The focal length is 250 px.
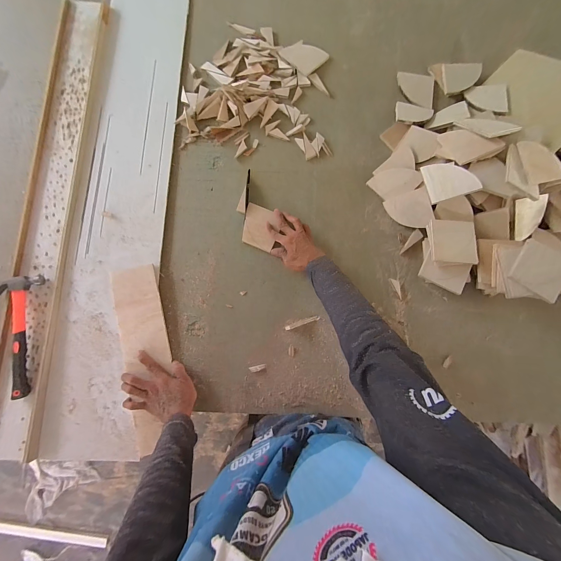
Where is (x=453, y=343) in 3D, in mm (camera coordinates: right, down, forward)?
(410, 149, 600)

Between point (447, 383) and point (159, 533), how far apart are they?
61.1 centimetres

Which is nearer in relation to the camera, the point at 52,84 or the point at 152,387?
the point at 152,387

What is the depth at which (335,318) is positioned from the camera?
0.463 metres

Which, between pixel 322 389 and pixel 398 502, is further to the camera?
pixel 322 389

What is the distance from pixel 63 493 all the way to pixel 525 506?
179.6cm

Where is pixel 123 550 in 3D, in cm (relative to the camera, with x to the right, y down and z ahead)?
(-19.2, 33.0, 30.9)

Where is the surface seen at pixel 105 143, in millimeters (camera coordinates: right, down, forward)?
(-447, -350, 644)

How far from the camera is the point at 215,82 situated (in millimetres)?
680

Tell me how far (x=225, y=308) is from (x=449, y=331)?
54.1cm

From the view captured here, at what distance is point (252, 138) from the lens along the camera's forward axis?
660 mm

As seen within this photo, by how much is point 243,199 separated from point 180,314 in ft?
1.049

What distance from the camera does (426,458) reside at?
233 mm

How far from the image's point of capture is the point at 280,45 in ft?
2.274

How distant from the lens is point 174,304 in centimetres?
60.6

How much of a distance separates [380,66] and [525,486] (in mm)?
900

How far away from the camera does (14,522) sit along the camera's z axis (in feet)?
3.873

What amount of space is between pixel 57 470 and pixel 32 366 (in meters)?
1.114

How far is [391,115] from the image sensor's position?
0.668m

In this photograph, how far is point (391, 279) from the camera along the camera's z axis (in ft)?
2.012

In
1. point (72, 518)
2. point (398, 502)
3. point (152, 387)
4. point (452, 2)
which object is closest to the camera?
point (398, 502)

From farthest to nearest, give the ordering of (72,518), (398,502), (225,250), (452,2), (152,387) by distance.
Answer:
(72,518), (452,2), (225,250), (152,387), (398,502)
